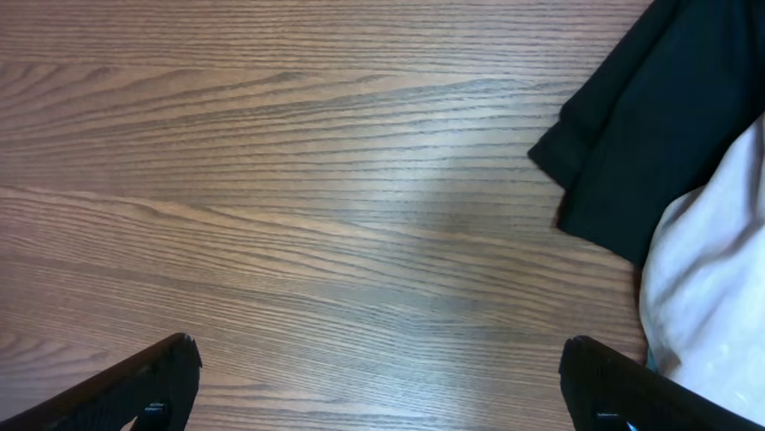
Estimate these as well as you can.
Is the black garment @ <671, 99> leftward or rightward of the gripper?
Right.

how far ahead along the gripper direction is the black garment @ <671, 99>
18.8 cm.

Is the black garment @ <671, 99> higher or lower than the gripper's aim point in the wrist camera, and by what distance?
Up 3.5 cm.

